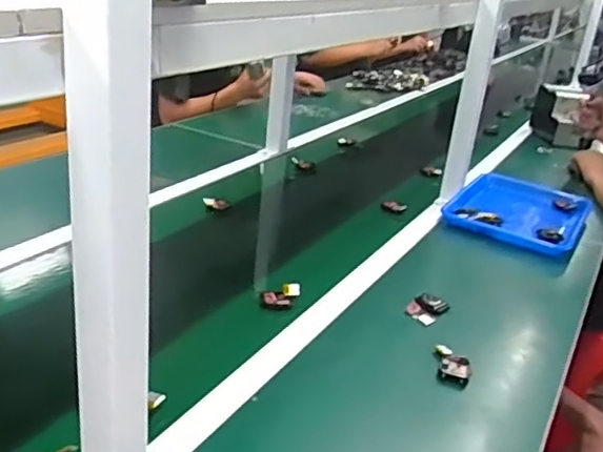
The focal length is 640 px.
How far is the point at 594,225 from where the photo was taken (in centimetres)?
118.9

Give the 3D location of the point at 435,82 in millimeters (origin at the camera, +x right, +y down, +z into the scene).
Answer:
(456, -491, 2189)

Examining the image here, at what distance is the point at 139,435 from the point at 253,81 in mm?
1246

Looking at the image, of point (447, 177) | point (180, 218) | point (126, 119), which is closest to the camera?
point (126, 119)

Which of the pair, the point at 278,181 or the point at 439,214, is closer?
the point at 439,214

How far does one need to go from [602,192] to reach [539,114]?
0.51 metres

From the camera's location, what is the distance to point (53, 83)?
411 millimetres

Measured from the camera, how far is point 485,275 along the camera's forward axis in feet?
3.52

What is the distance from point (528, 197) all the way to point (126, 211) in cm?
105.0

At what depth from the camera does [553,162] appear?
1.56 meters

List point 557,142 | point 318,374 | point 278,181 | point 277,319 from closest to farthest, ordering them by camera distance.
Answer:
point 318,374 → point 277,319 → point 278,181 → point 557,142

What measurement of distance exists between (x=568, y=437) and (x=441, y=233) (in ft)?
2.19

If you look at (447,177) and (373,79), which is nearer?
(447,177)

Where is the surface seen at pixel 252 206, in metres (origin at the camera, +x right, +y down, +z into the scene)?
(-0.115, -0.045, 1.487)

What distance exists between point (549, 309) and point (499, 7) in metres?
0.53

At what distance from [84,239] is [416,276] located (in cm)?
70.1

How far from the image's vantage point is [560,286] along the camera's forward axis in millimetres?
1034

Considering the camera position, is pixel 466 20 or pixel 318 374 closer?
pixel 318 374

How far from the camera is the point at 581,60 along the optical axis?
2442 millimetres

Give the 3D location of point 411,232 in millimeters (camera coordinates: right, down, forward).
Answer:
(195, 12, 1131)

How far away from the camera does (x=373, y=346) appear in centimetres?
79.8

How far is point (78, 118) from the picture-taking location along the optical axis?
1.378 ft

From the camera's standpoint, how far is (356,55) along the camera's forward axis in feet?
7.72
